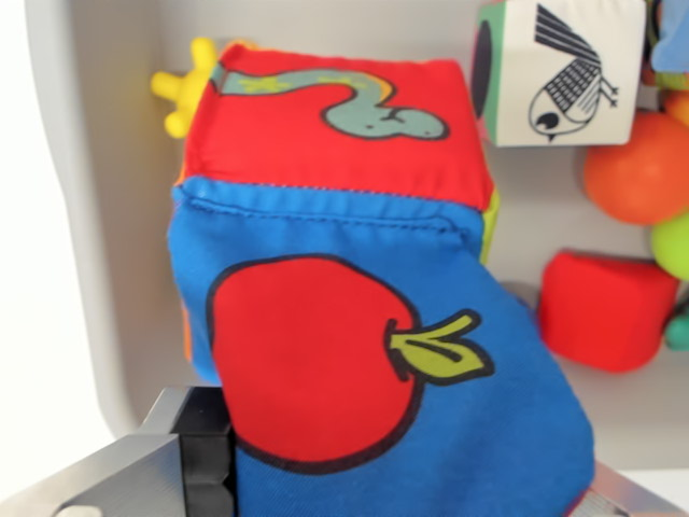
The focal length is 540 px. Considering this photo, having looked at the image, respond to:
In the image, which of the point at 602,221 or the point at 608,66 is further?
the point at 602,221

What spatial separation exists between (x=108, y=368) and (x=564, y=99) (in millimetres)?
305

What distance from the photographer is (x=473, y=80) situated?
362mm

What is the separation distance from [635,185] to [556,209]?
0.233ft

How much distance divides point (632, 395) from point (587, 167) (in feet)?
0.578

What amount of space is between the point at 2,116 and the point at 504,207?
1.190 feet

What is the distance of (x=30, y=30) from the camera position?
0.276 meters

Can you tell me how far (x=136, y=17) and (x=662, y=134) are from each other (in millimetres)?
328

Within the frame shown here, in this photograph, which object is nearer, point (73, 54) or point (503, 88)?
point (73, 54)

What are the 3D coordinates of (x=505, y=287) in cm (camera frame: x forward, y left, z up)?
(42.1, -11.7, -2.1)

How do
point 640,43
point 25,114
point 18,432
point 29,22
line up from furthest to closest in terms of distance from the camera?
point 18,432 > point 25,114 > point 640,43 > point 29,22

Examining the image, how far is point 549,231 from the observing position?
0.409 m

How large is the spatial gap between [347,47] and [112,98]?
15.5cm

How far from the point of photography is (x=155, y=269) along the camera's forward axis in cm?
36.4

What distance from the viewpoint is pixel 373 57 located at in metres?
0.374

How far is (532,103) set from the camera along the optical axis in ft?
1.011

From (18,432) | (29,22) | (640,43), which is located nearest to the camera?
(29,22)

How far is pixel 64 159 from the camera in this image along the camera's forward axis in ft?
0.945

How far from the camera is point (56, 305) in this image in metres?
0.429

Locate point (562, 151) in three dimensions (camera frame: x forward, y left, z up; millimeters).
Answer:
(391, -149, 78)

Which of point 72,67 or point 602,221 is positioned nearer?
point 72,67

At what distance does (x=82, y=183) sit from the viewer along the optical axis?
0.960 feet

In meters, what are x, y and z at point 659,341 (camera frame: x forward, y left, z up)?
(0.406, -0.226, -0.061)
